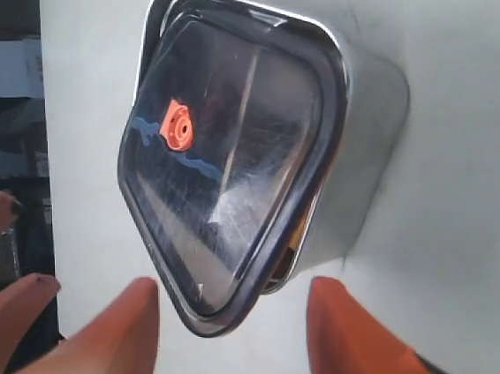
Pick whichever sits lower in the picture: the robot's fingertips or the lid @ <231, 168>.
the robot's fingertips
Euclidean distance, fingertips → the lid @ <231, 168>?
11.8 centimetres
